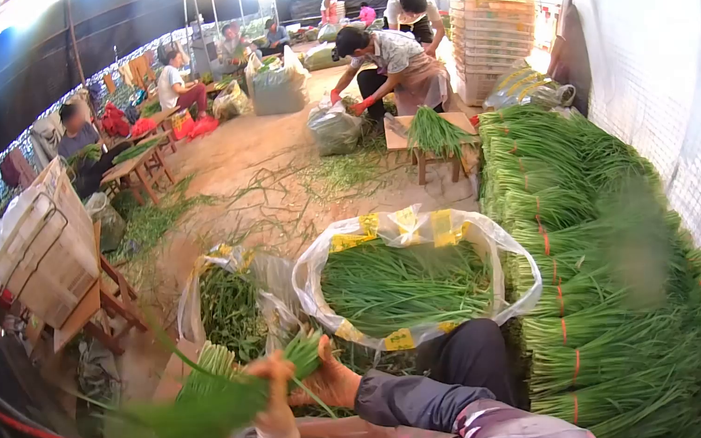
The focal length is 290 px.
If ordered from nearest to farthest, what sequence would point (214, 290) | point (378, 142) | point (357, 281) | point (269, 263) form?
point (357, 281) < point (214, 290) < point (269, 263) < point (378, 142)

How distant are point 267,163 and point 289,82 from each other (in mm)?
897

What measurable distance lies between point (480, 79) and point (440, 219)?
5.892 ft

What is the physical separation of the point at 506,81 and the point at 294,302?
1.99 meters

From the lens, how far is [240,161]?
2.05m

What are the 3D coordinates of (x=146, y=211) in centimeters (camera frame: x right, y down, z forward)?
(-157.1, -4.8, 177.9)

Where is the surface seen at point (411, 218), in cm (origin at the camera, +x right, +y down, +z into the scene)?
(18.1, -0.2, 84.3)

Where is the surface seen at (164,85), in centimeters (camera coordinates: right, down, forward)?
(-209.7, -144.1, 242.1)

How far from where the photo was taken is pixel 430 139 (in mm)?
1251

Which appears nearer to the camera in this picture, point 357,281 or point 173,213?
point 357,281

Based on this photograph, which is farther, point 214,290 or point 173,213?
point 173,213

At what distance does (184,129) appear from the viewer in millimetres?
2754

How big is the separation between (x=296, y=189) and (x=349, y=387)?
4.417ft

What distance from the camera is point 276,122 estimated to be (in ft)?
8.00

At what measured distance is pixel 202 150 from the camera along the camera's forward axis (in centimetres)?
245.7

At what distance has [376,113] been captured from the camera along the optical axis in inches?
73.33

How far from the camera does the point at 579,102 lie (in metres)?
1.34

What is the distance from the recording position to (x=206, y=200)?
1.75 metres

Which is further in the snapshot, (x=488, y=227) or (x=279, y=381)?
(x=488, y=227)

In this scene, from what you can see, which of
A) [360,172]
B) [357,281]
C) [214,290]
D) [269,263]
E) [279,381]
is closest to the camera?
[279,381]

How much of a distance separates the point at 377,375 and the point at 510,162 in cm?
90.9

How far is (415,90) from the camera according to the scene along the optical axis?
167.9 centimetres

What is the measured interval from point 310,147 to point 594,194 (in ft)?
5.82
